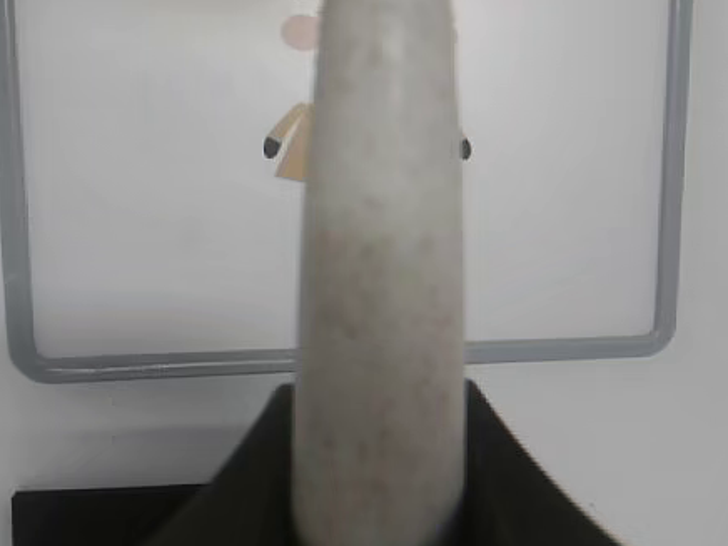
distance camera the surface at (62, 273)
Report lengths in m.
Estimated at 0.260 metres.
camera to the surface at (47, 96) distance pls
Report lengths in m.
0.253 metres.
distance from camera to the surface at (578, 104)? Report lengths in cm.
Somewhere near 27.2 centimetres.
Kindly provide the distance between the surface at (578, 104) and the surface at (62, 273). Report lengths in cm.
roughly 17.5 centimetres
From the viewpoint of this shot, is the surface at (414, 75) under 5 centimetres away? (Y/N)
N
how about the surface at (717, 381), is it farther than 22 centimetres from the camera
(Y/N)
Y
